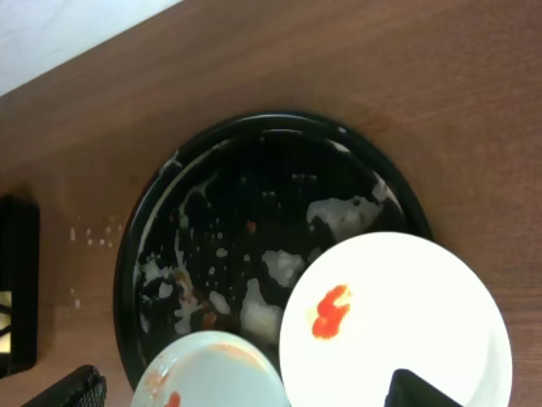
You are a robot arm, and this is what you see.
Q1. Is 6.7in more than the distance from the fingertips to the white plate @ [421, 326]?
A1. Nope

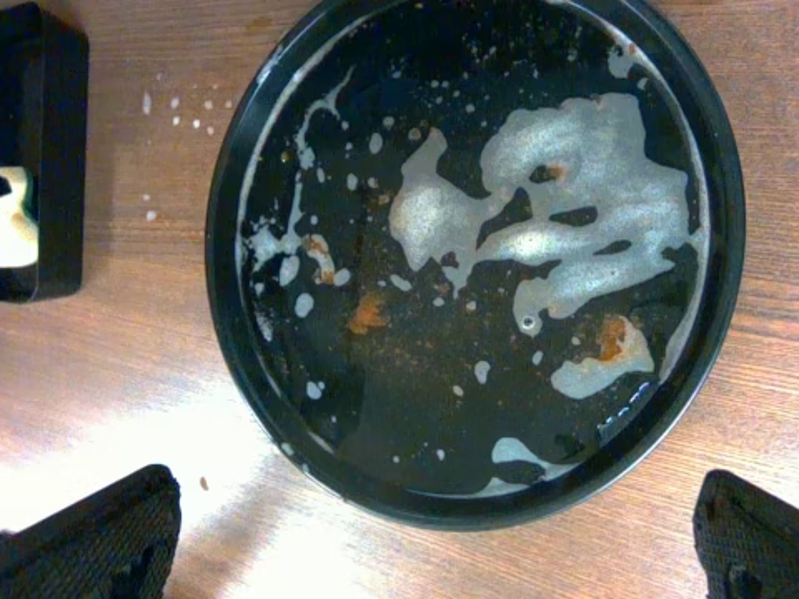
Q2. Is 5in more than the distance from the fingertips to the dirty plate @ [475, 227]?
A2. Nope

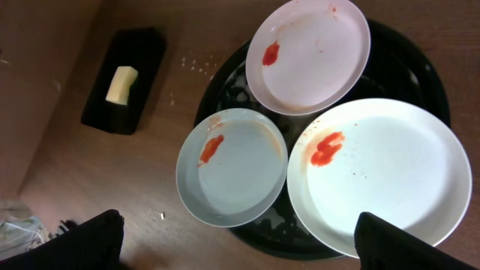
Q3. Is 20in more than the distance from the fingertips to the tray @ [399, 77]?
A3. Yep

